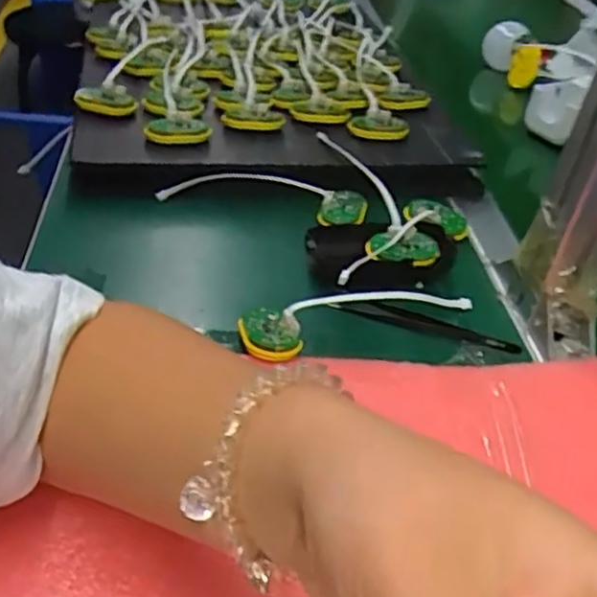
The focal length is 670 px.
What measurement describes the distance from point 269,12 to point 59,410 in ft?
2.265

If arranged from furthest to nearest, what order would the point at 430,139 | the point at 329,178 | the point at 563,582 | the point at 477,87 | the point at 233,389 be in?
1. the point at 477,87
2. the point at 430,139
3. the point at 329,178
4. the point at 233,389
5. the point at 563,582

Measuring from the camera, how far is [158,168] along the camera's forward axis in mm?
558

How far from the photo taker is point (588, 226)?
1.380 ft

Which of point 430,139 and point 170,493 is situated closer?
point 170,493

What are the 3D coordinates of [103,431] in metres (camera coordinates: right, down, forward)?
(-0.086, 0.059, 0.294)

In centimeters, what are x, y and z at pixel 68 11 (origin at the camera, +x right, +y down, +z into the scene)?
(-59.0, -73.7, 171.6)

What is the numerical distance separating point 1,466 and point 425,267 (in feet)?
1.083

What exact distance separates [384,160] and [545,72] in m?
0.370

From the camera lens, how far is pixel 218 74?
0.676 metres

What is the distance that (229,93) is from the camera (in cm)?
64.9

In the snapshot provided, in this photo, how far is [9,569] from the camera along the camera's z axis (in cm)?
29.3

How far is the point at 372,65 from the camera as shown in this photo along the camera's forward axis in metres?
0.722

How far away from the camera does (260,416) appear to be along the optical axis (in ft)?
0.659

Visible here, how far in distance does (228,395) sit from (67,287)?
0.096m

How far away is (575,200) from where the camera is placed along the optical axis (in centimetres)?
41.7

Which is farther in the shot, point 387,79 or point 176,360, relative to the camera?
point 387,79

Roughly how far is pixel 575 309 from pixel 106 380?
0.319m

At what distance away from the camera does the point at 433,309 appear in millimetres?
467

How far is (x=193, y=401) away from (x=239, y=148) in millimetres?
354

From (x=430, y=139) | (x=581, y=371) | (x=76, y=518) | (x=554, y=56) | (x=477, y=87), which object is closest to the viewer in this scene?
(x=76, y=518)

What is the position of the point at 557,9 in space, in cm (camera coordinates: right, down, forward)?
(57.8, -64.6, 150.4)
